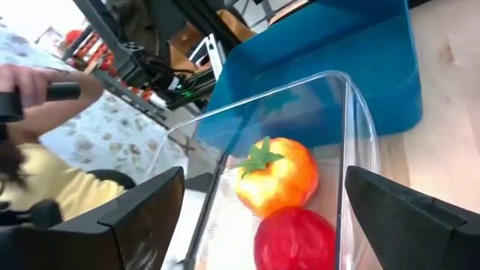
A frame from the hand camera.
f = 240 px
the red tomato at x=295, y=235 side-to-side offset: right 2.5 cm
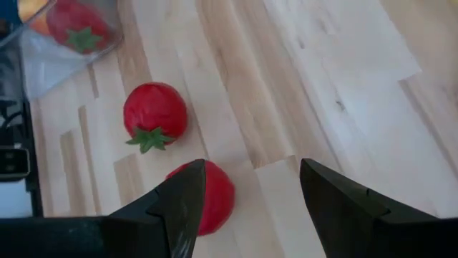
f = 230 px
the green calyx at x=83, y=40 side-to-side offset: left 20.5 cm
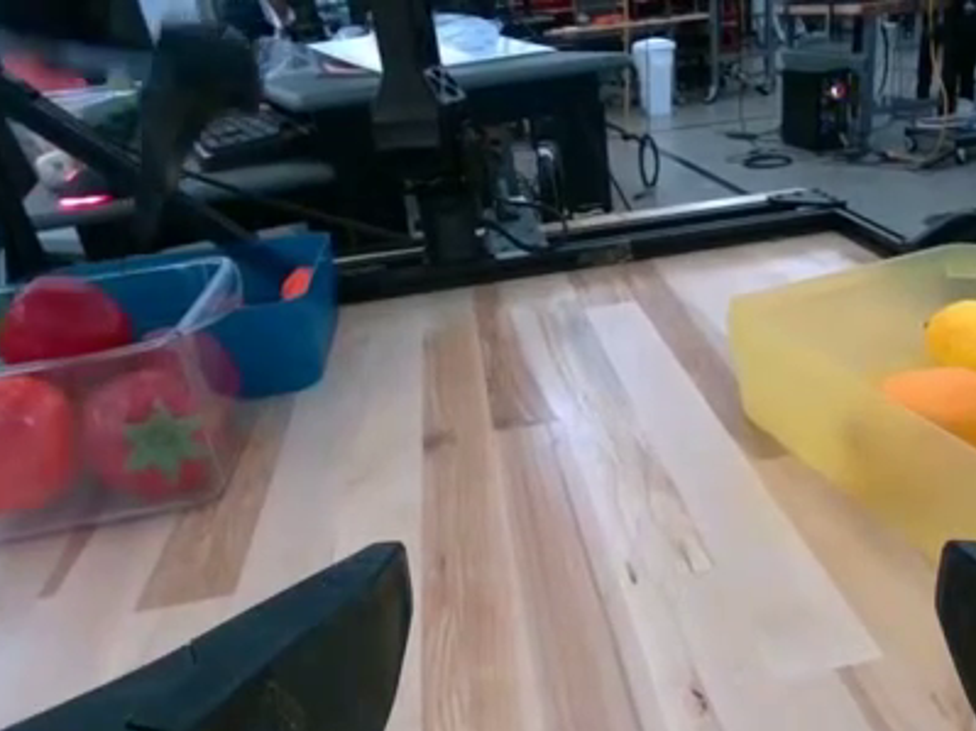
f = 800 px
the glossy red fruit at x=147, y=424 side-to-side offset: left 24.7 cm
